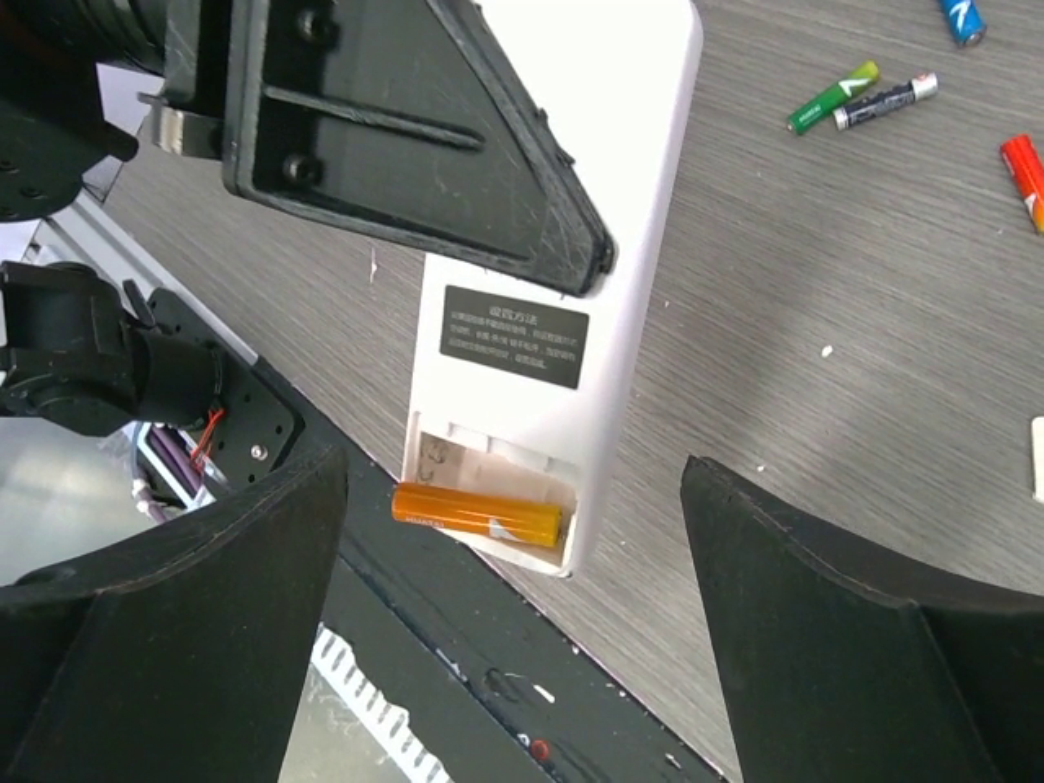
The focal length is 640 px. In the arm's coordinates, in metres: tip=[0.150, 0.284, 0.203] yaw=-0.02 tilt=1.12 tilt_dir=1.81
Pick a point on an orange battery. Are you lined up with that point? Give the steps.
Orange battery: pixel (478, 513)
Going straight down, the gripper lands at: (516, 468)
Gap right in the picture ~ -0.011 m
Gap up in the picture ~ -0.010 m
Picture right, in the arm's axes = (cos(yaw), sin(yaw)) = (cos(-0.02), sin(-0.02)) = (1.000, -0.020)
Picture up, in the arm's axes = (-sin(yaw), cos(yaw)) = (0.020, 1.000)
Move = gap right * picture right + gap up * picture up = -0.011 * (1.000, -0.020) + (-0.010) * (0.020, 1.000) = (-0.011, -0.010) m
Target = tip + move = (0.150, 0.284) + (-0.011, -0.010) = (0.139, 0.274) m
Distance to move = sqrt((-0.011)**2 + (-0.010)**2) = 0.015 m
Lined up (within 0.02 m)? 0.015 < 0.02, so yes
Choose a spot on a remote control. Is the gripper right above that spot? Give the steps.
Remote control: pixel (490, 416)
Going straight down, the gripper lands at: (516, 468)
Gap right in the picture ~ -0.005 m
Gap up in the picture ~ 0.012 m
Picture right, in the arm's axes = (cos(yaw), sin(yaw)) = (cos(-0.02), sin(-0.02)) = (1.000, -0.020)
Picture up, in the arm's axes = (-sin(yaw), cos(yaw)) = (0.020, 1.000)
Move = gap right * picture right + gap up * picture up = -0.005 * (1.000, -0.020) + 0.012 * (0.020, 1.000) = (-0.005, 0.012) m
Target = tip + move = (0.150, 0.284) + (-0.005, 0.012) = (0.145, 0.296) m
Distance to move = sqrt((-0.005)**2 + 0.012**2) = 0.013 m
Lined up (within 0.02 m)? 0.013 < 0.02, so yes
